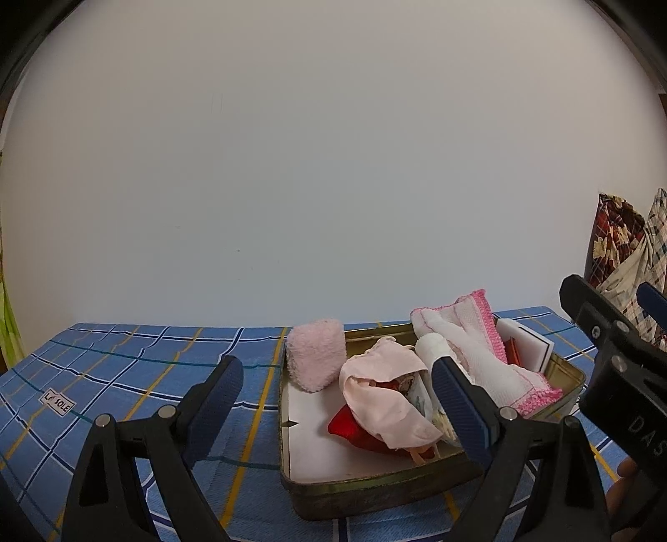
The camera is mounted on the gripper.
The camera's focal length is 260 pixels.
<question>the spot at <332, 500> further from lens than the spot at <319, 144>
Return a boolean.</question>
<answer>false</answer>
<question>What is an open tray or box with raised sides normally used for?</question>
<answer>It is normally used for holding and keeping things together.</answer>
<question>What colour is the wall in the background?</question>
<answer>The wall is a plain white or pale grey.</answer>
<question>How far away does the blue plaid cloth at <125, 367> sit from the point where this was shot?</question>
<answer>roughly 26.9 cm</answer>
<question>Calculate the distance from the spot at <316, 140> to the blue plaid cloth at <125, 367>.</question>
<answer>roughly 45.1 cm</answer>
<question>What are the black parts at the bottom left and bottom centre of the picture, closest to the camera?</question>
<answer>The fingers of a gripper</answer>
